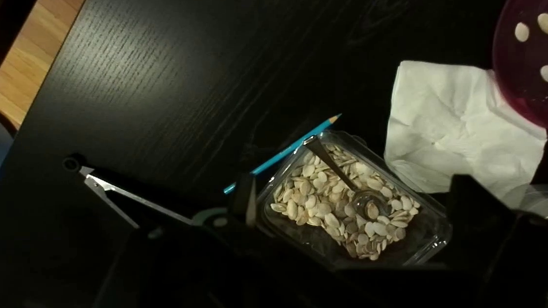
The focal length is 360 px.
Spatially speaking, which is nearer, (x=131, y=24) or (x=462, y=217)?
(x=462, y=217)

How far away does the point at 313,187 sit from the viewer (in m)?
0.410

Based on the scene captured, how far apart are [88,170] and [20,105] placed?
3.774 feet

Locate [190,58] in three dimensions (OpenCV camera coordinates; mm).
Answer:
(-92, -107, 402)

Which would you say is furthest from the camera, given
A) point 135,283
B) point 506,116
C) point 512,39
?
point 506,116

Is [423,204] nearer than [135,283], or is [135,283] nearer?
[135,283]

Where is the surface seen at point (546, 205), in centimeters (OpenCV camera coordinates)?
(25.5, 4.9, 32.9)

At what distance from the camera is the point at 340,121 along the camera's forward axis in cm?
40.3

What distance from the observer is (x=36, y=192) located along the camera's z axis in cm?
51.2

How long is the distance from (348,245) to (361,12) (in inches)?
10.18

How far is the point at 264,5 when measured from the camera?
1.206 ft

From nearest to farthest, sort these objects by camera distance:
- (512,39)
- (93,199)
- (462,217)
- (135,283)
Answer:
(135,283) → (462,217) → (512,39) → (93,199)

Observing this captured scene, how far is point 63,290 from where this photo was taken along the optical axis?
587 mm

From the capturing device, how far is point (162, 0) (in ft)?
1.250

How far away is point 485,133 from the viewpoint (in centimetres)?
38.1

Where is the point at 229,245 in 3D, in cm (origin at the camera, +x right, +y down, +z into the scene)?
(-1.3, 2.6, 10.4)

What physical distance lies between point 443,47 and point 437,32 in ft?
0.054

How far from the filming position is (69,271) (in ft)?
1.859

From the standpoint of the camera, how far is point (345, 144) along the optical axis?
36.1 cm

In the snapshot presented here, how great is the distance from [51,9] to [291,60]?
1.181 metres

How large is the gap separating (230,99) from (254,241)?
328mm

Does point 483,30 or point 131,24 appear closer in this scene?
point 483,30

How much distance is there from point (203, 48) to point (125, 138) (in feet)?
0.516
